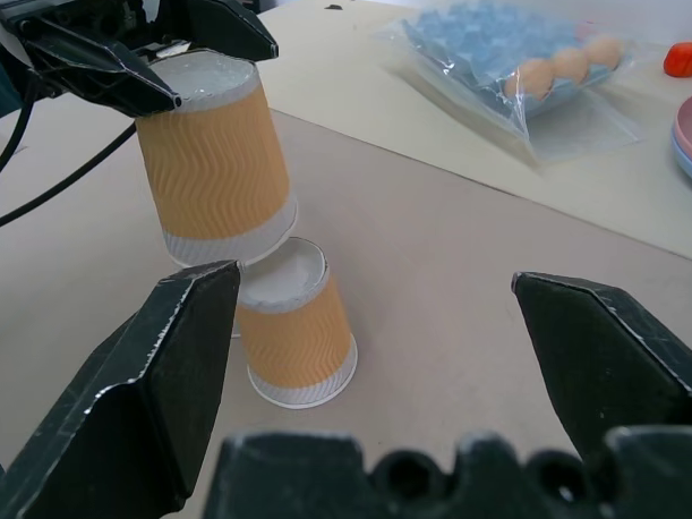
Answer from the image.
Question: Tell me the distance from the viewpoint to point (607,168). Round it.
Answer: Relative to the camera, point (607,168) sits at a depth of 16 inches.

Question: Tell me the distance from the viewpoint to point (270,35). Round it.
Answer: Relative to the camera, point (270,35) sits at a depth of 8 inches.

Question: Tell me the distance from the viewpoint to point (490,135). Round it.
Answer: Relative to the camera, point (490,135) sits at a depth of 18 inches.

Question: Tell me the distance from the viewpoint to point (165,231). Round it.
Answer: Relative to the camera, point (165,231) sits at a depth of 8 inches.

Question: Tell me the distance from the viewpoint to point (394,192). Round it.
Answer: Relative to the camera, point (394,192) sits at a depth of 16 inches.

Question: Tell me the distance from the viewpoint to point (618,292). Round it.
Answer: Relative to the camera, point (618,292) sits at a depth of 3 inches.

